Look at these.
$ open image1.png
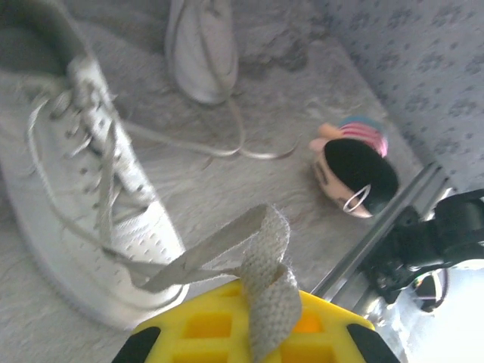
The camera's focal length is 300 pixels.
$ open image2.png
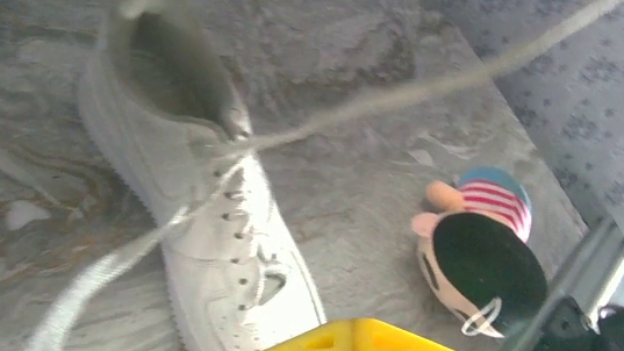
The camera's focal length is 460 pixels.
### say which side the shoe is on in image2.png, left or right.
Left

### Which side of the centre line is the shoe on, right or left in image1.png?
Left

